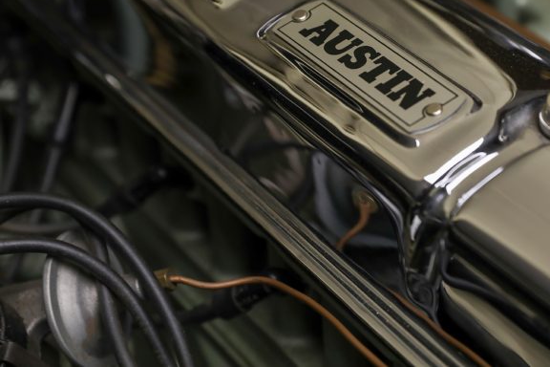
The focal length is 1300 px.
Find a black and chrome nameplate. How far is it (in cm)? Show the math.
Location: (370, 67)
Opposite edges: (285, 17), (450, 115)
Span in the image = √((450 − 285)² + (115 − 17)²) = 192 px
Physical span ≈ 7.9 cm
Distance = focal length × physical span ÷ span in the image = 1300 × 7.9 ÷ 192 = 53.5 cm
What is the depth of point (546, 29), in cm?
68.0
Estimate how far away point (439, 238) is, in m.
0.50
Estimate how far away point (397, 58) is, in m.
0.54
